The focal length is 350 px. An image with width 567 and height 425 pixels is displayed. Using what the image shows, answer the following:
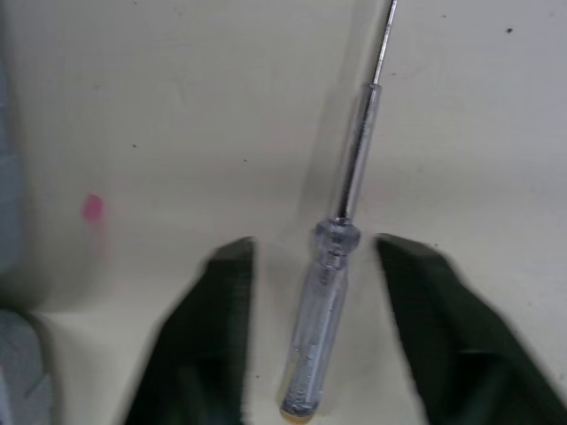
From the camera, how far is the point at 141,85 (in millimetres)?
98

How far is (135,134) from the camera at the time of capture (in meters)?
0.102

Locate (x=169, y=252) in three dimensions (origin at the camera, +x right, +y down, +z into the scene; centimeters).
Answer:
(-3.6, 1.3, 11.0)

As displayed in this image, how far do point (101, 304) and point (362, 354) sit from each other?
0.288ft

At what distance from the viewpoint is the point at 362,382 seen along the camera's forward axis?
0.113 m

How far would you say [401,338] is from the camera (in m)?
0.086

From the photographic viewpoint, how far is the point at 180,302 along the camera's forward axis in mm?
71

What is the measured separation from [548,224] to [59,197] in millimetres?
146

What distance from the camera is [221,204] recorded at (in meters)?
0.106

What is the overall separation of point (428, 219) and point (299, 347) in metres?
0.056

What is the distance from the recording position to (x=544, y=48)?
8.9 cm

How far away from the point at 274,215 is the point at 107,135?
2.14 inches

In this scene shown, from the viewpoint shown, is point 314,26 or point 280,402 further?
point 280,402

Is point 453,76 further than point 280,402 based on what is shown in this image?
No

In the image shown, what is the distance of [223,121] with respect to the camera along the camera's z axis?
100 millimetres

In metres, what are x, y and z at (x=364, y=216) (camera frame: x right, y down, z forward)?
(0.023, 0.001, 0.102)

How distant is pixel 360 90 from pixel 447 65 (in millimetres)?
24

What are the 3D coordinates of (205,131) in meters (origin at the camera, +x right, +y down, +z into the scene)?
(-0.023, -0.024, 0.101)

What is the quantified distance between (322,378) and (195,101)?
3.74 inches

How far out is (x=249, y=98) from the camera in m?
0.098
